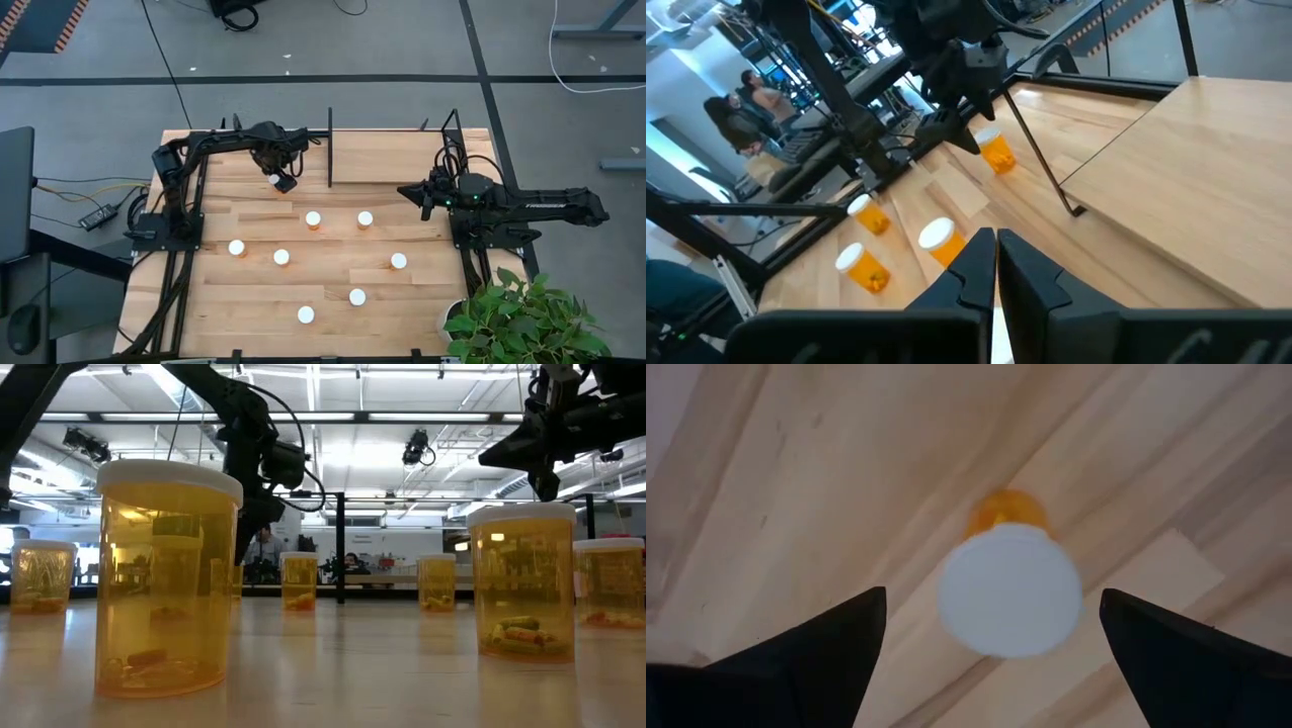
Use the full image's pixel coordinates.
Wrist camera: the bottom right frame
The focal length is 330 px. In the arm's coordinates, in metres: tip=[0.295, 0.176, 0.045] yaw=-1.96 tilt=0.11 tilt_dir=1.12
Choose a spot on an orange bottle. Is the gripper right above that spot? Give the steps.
Orange bottle: pixel (1010, 583)
Going straight down, the gripper lands at: (1001, 606)
Error right in the image ≈ 0.003 m
Error up in the image ≈ 0.012 m
Image right, in the arm's axes = (cos(yaw), sin(yaw)) = (cos(-1.96), sin(-1.96)) = (-0.379, -0.925)
Image up, in the arm's axes = (-sin(yaw), cos(yaw)) = (0.925, -0.379)
Move = error right * image right + error up * image up = 0.003 * (-0.379, -0.925) + 0.012 * (0.925, -0.379) = (0.010, -0.007) m
New position = tip + move = (0.295, 0.176) + (0.010, -0.007) = (0.305, 0.169) m
Length of the move = sqrt(0.010^2 + (-0.007)^2) = 0.012 m
Lined up (within 0.02 m)? 0.012 < 0.02, so yes
